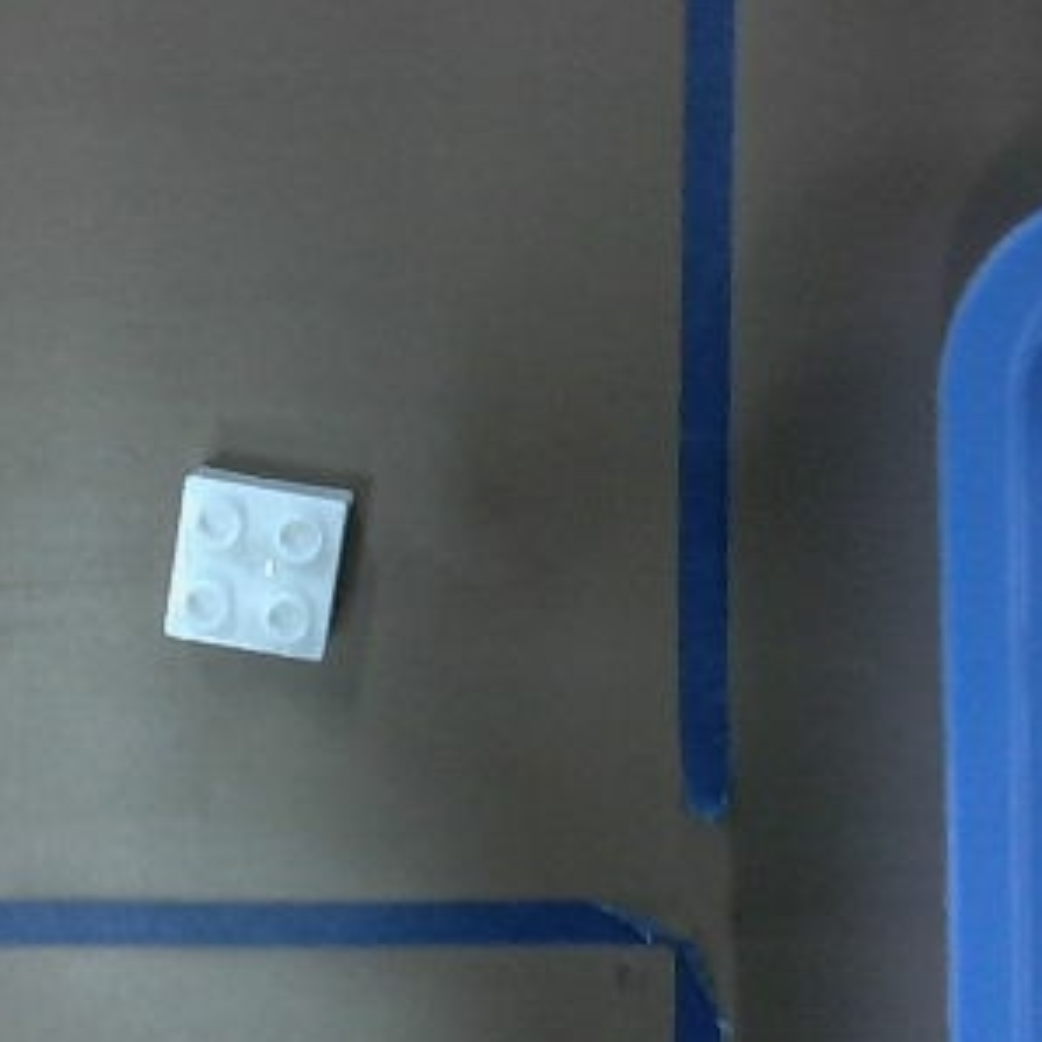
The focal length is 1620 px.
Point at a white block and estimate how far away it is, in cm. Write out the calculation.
Position in the image: (260, 543)
Opposite edges: (241, 650), (269, 481)
Size in pixels = √((269 − 241)² + (650 − 481)²) = 171 px
Real size ≈ 3.4 cm
Depth = focal length × real size ÷ size in pixels = 1620 × 3.4 ÷ 171 = 32.2 cm
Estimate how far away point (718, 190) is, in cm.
32.2
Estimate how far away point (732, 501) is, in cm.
33.2
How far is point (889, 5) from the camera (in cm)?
31.6
